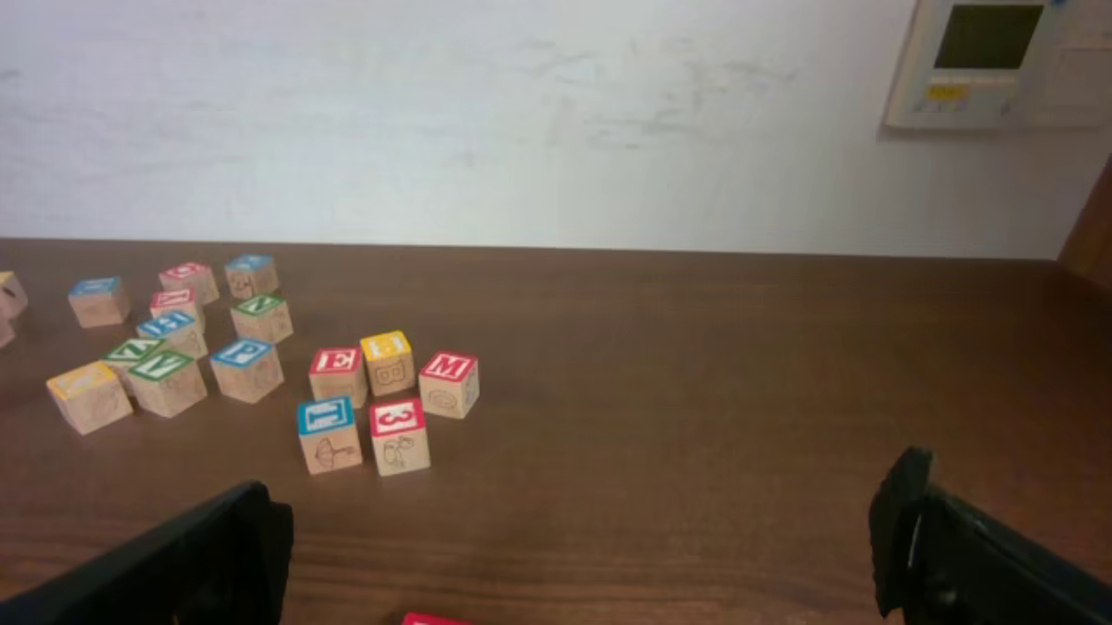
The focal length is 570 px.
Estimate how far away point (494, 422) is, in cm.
37.4
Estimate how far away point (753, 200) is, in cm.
60.2
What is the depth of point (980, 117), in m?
0.551
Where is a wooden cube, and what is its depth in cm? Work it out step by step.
Pixel: (87, 389)
Edge pixels: (77, 369), (103, 426)
Size in the image = √((103 - 77)² + (426 - 369)²) = 63 px
Actual size ≈ 4.0 cm
Depth = focal length × actual size / size in the image = 570 × 4.0 / 63 = 36.2 cm
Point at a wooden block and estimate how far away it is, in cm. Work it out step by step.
Pixel: (449, 374)
Edge pixels: (444, 416), (453, 354)
Size in the image = √((453 - 444)² + (416 - 354)²) = 63 px
Actual size ≈ 4.1 cm
Depth = focal length × actual size / size in the image = 570 × 4.1 / 63 = 37.1 cm
